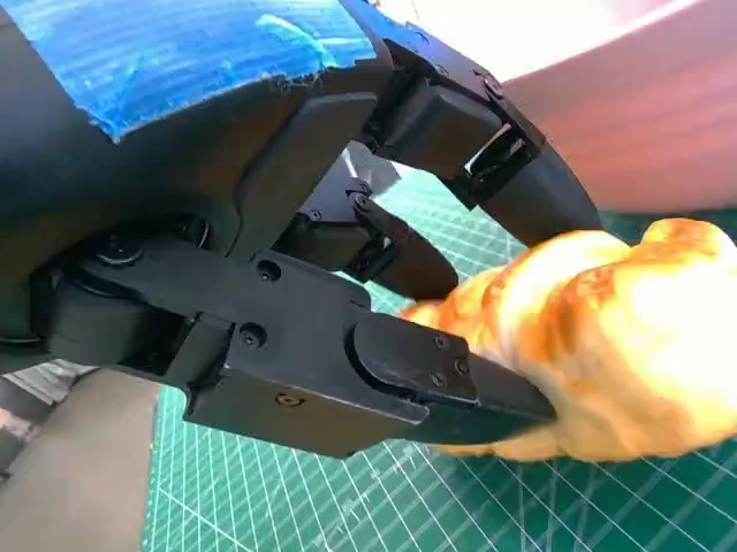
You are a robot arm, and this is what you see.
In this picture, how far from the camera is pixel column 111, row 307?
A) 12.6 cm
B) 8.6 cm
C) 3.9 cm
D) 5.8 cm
D)
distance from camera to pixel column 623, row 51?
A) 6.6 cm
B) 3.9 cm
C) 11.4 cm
C)
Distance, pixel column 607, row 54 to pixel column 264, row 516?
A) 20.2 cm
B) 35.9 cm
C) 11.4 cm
A)
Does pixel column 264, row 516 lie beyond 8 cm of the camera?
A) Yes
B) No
A)
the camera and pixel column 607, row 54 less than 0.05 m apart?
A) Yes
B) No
B)
